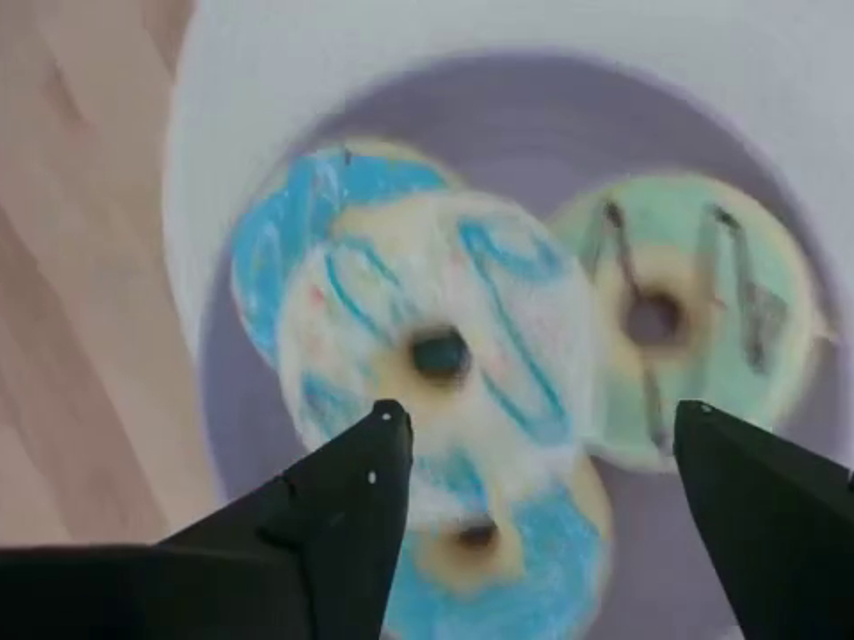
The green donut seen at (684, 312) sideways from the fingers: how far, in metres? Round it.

Right 0.04 metres.

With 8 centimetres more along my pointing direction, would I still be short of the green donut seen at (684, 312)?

No.

